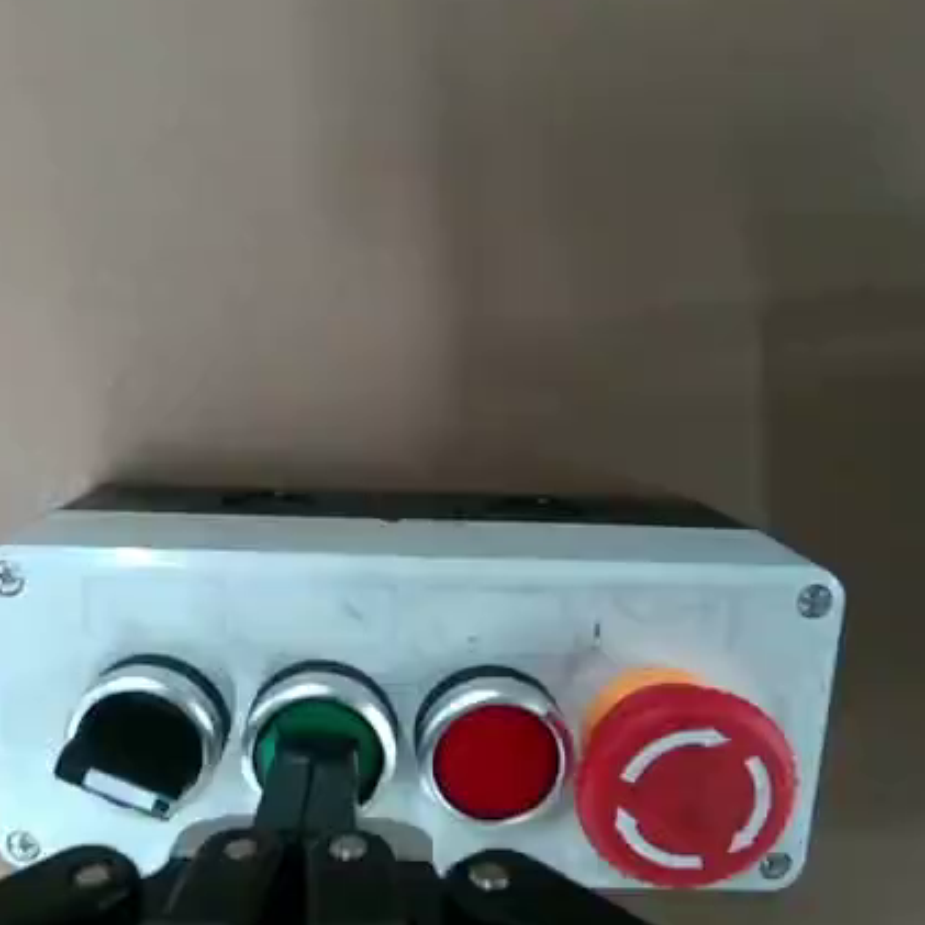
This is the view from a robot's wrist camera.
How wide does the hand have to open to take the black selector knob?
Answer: roughly 27 millimetres
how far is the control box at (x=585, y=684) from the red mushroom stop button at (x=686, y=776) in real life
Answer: roughly 25 millimetres
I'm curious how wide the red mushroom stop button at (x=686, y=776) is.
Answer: 38 millimetres wide.
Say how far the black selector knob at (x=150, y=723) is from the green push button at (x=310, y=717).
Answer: The distance is about 29 millimetres.
